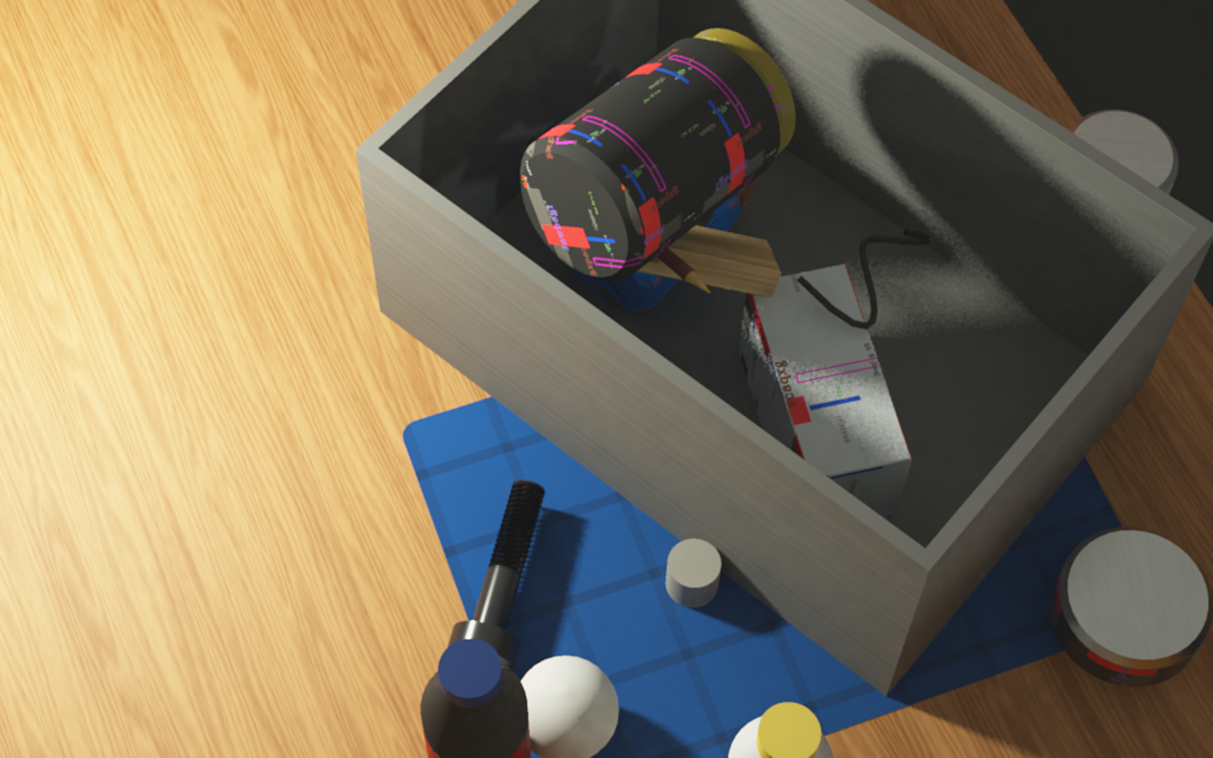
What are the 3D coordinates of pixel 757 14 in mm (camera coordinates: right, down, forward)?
(89, -215, 1305)

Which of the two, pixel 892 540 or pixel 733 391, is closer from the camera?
pixel 892 540

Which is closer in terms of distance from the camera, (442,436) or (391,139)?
(391,139)

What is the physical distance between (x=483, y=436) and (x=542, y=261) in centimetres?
12.4

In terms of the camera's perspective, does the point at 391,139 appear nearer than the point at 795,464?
No

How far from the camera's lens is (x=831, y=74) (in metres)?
1.296

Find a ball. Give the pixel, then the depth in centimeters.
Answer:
[570, 708], 115.3 centimeters

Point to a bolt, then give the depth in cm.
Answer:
(504, 573), 121.8 cm

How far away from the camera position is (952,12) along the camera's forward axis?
144.8cm

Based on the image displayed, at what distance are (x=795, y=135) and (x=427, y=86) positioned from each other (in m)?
0.272

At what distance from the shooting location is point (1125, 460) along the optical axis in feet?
4.231

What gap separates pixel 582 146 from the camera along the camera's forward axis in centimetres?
112.1

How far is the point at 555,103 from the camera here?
1.335 metres

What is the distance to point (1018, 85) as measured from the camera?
4.658 feet

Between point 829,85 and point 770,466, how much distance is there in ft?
0.980

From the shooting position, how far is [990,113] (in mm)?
1217

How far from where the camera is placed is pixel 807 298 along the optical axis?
1.243 metres

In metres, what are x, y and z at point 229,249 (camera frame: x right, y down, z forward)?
(-0.231, -0.079, 1.352)

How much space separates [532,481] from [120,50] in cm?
42.3
